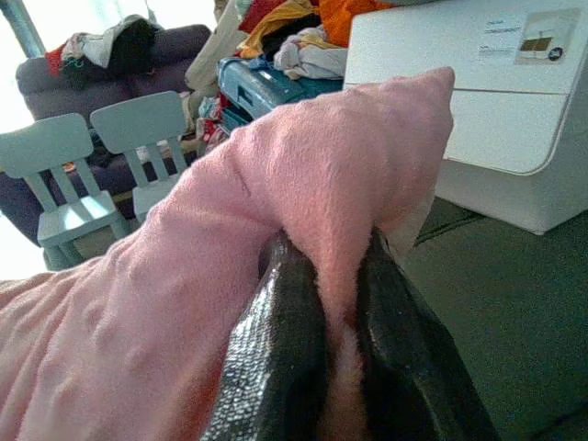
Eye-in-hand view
Operator: How far from the camera would you say the point at 254,276 is?
Robot: Somewhere near 10 centimetres.
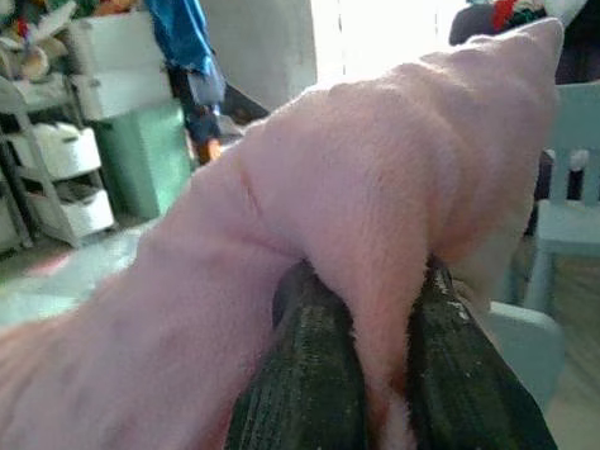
Operator: How far from the camera would you say the point at 185,231 is?
Robot: Somewhere near 12 centimetres.
